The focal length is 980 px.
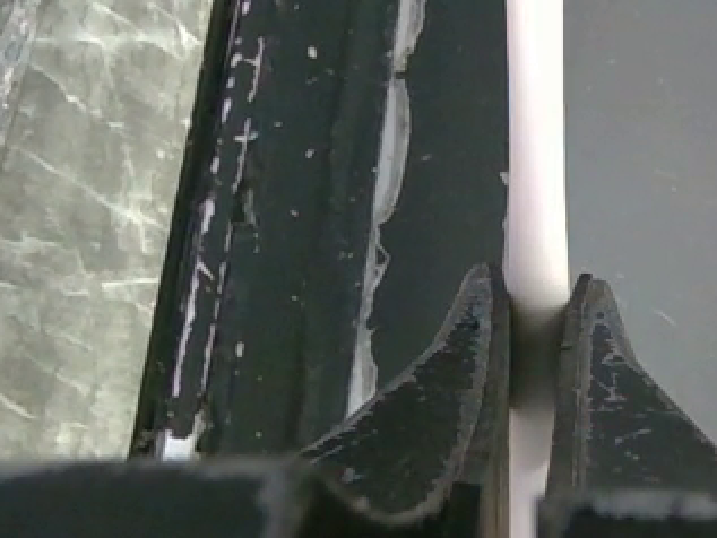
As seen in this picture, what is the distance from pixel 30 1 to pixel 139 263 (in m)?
0.10

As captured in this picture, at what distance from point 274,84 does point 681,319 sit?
0.650ft

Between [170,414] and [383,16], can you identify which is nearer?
[170,414]

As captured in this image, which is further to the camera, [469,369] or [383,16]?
[383,16]

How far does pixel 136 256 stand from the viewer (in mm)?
367

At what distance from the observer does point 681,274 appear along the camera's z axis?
16.53 inches

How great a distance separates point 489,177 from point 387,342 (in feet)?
0.26

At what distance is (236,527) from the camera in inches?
1.42

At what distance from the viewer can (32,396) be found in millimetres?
352

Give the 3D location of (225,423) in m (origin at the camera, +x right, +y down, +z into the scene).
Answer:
(-0.043, 0.053, 0.365)

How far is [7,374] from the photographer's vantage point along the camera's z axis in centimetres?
35.2

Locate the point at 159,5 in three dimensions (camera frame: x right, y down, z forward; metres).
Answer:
(-0.072, -0.099, 0.384)

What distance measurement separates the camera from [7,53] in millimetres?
366

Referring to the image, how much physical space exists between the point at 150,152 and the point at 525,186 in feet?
0.91

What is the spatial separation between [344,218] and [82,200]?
0.09 metres

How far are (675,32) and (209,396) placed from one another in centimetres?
26.3

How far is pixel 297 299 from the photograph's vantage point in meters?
0.38

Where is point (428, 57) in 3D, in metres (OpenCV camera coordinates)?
(0.029, -0.087, 0.402)

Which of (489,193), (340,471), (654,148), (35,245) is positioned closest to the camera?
(340,471)

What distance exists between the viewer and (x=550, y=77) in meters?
0.10

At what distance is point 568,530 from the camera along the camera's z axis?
3.4 centimetres

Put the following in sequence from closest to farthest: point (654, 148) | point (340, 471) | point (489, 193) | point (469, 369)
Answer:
1. point (340, 471)
2. point (469, 369)
3. point (489, 193)
4. point (654, 148)

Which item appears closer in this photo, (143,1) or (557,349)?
(557,349)
